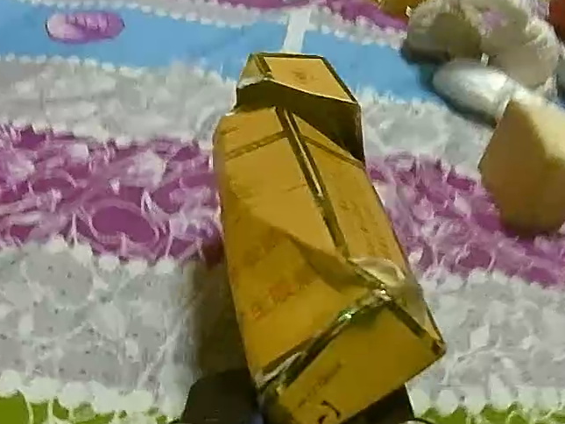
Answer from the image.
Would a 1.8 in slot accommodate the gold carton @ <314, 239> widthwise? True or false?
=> True
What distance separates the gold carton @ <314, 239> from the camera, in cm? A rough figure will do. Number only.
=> 9
